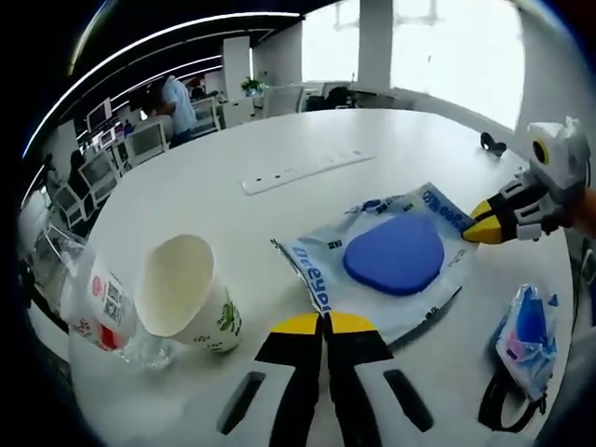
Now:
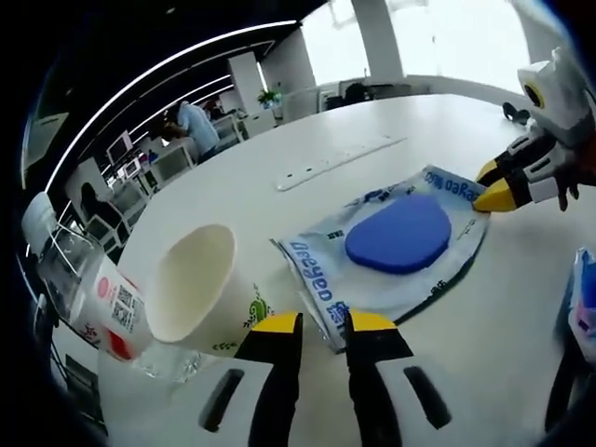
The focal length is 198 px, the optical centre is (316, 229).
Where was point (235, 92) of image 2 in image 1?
[220, 74]
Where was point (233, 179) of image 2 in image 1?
[205, 172]
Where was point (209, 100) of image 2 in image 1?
[194, 77]
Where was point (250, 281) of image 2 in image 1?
[224, 286]
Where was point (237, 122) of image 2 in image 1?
[217, 106]
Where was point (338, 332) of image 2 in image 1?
hidden
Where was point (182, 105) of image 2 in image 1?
[169, 80]
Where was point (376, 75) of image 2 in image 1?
[363, 82]
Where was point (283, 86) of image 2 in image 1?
[269, 76]
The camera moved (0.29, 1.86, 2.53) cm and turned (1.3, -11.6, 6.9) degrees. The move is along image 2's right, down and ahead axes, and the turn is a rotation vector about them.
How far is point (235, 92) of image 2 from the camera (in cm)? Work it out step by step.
Match in image 1: (220, 74)
Lens distortion: too large to triangulate
Depth: about 425.8 cm
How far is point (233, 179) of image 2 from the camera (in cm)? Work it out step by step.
Match in image 1: (205, 172)
Lens distortion: too large to triangulate
Depth: about 40.0 cm
